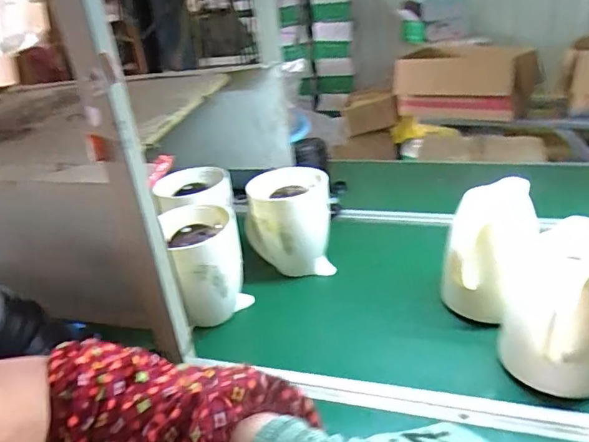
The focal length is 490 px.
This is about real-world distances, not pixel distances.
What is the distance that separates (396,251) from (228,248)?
41.6cm

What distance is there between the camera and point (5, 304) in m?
0.63

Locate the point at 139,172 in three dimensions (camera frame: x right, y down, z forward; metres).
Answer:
(-0.202, -0.063, 0.645)

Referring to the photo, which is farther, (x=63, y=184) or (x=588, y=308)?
(x=63, y=184)

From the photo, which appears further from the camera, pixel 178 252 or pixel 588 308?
pixel 178 252

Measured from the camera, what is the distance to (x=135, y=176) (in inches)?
25.20

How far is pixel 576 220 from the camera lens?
73.2 cm

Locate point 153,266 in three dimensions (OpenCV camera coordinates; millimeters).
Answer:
(-213, 69, 744)

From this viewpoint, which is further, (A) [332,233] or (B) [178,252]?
(A) [332,233]

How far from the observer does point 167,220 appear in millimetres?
901

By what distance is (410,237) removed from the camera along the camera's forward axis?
1155mm

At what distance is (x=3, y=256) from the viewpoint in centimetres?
79.9

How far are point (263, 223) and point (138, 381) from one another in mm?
634

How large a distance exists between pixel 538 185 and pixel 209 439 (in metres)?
1.59

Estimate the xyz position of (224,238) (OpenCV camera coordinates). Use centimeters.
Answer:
(-12.0, 3.1, 85.3)

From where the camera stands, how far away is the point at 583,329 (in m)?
0.60

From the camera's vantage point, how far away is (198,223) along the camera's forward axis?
877 mm

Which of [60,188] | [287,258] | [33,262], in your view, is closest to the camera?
[60,188]

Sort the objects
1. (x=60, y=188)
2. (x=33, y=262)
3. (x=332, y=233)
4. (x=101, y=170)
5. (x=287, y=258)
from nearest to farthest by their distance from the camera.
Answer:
1. (x=101, y=170)
2. (x=60, y=188)
3. (x=33, y=262)
4. (x=287, y=258)
5. (x=332, y=233)

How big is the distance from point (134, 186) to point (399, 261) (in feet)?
2.10

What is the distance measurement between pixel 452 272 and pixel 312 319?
1.204 ft

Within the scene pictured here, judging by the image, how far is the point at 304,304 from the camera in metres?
1.06

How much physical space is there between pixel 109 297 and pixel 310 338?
0.45 meters
